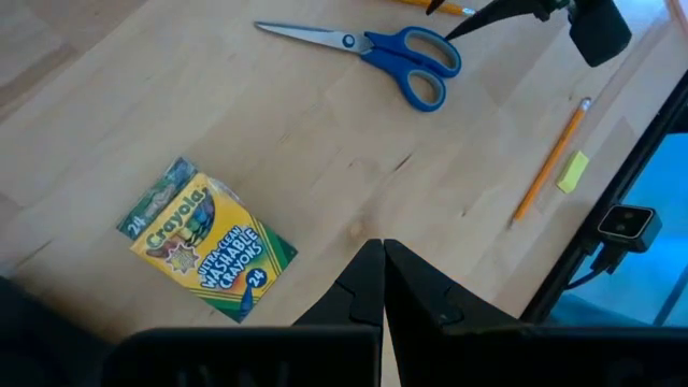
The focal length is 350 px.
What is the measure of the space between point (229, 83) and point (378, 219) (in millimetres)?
175

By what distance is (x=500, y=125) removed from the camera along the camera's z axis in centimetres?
37.2

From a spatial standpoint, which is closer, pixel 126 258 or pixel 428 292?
pixel 428 292

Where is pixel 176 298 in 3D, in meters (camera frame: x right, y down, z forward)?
(-0.134, 0.080, 0.273)

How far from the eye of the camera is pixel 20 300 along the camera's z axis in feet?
0.751

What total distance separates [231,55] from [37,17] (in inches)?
5.00

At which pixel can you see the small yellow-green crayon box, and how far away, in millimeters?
(206, 239), 250 millimeters

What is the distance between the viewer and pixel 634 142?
0.448m

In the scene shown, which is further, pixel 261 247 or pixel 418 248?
pixel 418 248

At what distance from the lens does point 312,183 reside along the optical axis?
1.003ft

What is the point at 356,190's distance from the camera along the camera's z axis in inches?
12.59

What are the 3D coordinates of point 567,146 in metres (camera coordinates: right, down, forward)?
(0.259, -0.059, 0.407)

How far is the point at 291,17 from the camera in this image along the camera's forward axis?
0.963 feet

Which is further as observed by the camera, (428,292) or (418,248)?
(418,248)

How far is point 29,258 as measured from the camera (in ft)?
0.789

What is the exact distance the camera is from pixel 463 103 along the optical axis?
1.164 ft

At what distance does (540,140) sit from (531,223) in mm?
94

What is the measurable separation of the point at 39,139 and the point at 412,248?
0.311 meters
